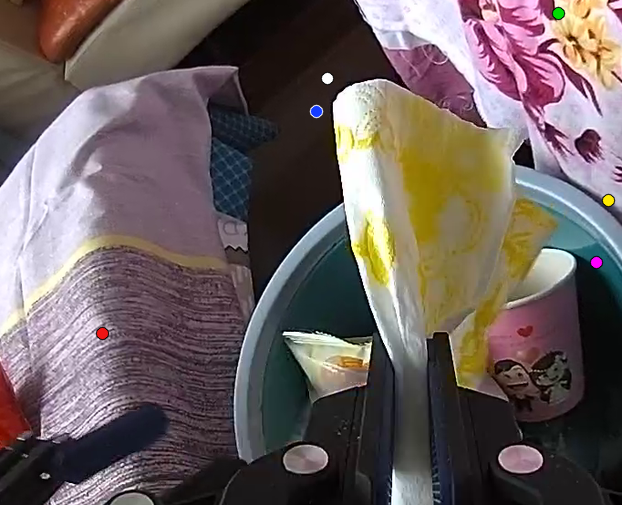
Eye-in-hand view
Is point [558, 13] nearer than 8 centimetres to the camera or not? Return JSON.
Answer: {"value": false}
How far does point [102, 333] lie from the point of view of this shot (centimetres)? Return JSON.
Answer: {"value_cm": 33.7}
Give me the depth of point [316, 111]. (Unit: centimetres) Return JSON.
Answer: {"value_cm": 111.4}
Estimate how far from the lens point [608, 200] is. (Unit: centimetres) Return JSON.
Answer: {"value_cm": 23.6}
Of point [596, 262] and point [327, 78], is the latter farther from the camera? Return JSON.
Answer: {"value": true}
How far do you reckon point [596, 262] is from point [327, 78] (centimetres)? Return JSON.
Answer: {"value_cm": 93.7}
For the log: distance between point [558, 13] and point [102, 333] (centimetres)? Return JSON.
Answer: {"value_cm": 30.7}
